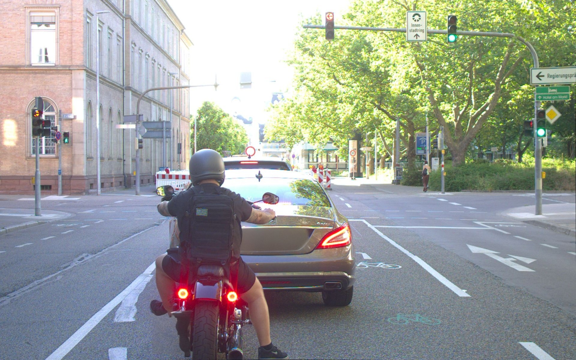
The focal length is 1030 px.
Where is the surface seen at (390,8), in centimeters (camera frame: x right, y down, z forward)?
(535, -855, 5279)

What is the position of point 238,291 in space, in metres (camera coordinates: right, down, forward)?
(-0.33, 0.78, 7.08)

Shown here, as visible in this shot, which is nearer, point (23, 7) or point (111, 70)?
point (23, 7)

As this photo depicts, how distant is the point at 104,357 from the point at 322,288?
2.44m

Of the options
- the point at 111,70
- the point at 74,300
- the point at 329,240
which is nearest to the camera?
the point at 329,240

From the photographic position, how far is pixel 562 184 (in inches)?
2039

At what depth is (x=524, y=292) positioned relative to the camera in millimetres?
12294

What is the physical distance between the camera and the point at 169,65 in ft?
250

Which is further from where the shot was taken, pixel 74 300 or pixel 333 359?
pixel 74 300

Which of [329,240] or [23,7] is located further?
[23,7]

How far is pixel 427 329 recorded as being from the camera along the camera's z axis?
9.55 meters

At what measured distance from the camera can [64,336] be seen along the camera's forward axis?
9.21m

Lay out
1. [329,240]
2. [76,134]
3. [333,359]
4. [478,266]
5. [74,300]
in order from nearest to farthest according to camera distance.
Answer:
[333,359] → [329,240] → [74,300] → [478,266] → [76,134]

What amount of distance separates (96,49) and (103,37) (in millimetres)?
1072

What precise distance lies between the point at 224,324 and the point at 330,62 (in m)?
71.5

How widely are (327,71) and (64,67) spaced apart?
1193 inches

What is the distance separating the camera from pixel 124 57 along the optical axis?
57185 millimetres

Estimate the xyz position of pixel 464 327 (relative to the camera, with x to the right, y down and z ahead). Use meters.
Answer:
(1.69, 1.42, 9.71)

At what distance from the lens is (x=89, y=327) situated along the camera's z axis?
9569 millimetres

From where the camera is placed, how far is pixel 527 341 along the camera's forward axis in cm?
893

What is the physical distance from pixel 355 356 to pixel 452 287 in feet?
15.5

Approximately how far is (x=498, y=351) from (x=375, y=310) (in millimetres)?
2344

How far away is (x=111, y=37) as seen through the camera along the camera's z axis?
53.8 m
